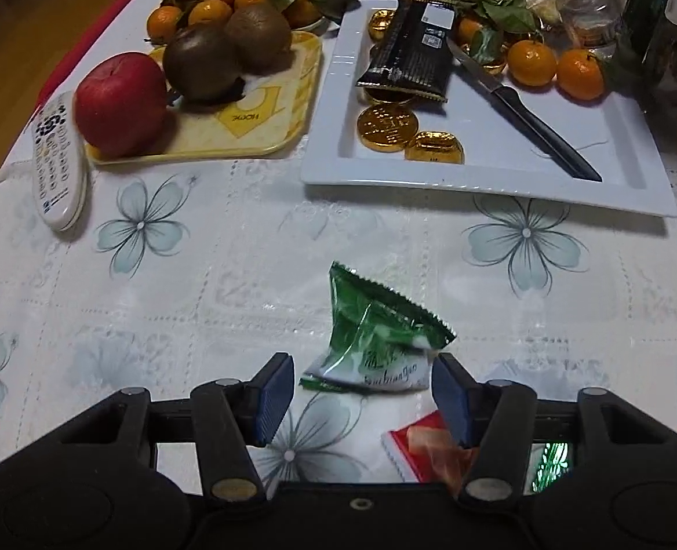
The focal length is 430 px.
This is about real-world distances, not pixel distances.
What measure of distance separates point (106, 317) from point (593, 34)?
16.08 inches

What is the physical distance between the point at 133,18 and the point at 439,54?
0.397 meters

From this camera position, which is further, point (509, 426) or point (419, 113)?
point (419, 113)

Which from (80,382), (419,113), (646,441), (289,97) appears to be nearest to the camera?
(646,441)

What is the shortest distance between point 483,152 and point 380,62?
0.099m

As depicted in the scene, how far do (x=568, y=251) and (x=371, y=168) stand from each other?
0.130 meters

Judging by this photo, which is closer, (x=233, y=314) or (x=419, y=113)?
(x=233, y=314)

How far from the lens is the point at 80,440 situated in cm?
7.5

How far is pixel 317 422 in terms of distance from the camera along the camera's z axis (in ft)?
0.690

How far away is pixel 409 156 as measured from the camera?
262mm

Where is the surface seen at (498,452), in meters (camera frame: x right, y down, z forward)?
(0.029, 0.033, 0.071)

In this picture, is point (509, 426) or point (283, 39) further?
point (283, 39)

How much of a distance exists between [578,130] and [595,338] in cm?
15.9

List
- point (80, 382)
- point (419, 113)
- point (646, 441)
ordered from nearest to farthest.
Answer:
1. point (646, 441)
2. point (80, 382)
3. point (419, 113)

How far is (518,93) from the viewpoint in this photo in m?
0.273

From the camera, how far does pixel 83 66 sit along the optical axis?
1.290 feet

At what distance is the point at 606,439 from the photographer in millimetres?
68

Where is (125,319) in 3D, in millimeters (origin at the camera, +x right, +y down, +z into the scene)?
(-133, 28, 247)

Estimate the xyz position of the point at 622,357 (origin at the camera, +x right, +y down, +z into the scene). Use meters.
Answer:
(0.159, 0.048, 0.203)

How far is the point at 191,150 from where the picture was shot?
0.975 feet

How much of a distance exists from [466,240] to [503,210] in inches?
1.33

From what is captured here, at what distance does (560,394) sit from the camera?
0.200 metres

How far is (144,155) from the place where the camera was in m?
0.300
